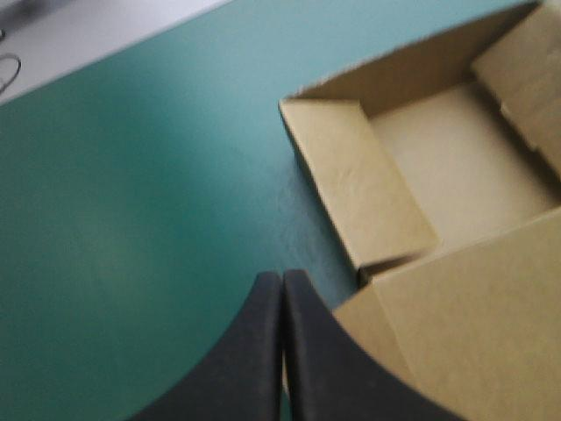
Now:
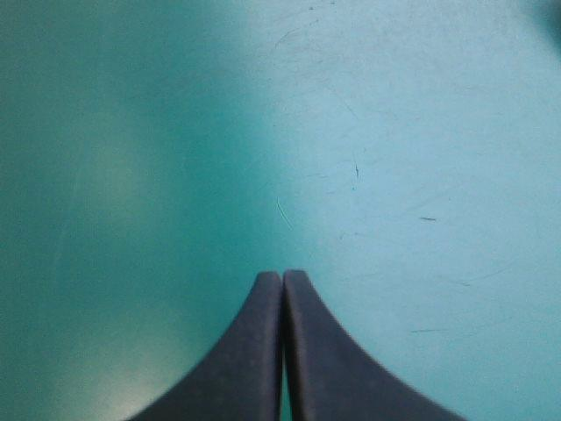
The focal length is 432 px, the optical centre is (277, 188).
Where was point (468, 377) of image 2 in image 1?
out of view
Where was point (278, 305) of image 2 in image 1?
on the gripper
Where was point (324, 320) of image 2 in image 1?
on the gripper
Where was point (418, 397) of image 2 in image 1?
on the gripper
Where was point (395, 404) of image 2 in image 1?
on the gripper
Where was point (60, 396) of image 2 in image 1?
out of view
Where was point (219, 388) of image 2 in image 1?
on the gripper
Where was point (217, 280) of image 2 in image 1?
out of view
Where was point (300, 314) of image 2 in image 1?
on the gripper
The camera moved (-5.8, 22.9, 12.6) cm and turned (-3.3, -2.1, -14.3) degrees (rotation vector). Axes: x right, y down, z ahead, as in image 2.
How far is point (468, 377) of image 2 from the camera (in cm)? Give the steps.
Match in image 1: out of view, so can't triangulate
Estimated depth ≈ 22.2 cm
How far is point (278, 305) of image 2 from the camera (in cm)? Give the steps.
Match in image 1: it moves with the camera, so can't triangulate
Estimated depth ≈ 9.6 cm
